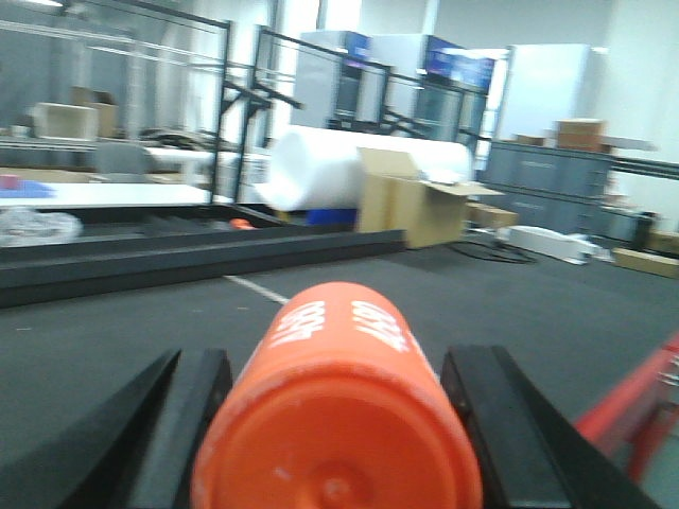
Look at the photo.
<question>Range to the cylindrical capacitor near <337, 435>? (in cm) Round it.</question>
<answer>approximately 9 centimetres</answer>
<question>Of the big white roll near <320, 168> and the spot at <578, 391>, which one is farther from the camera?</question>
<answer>the big white roll near <320, 168></answer>
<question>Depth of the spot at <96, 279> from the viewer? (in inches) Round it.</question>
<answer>approximately 41 inches</answer>
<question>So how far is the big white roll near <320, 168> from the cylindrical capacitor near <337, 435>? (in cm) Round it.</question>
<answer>approximately 190 centimetres</answer>
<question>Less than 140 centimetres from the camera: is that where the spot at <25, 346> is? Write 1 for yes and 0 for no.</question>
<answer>1</answer>
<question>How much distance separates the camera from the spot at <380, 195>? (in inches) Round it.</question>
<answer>approximately 76 inches</answer>
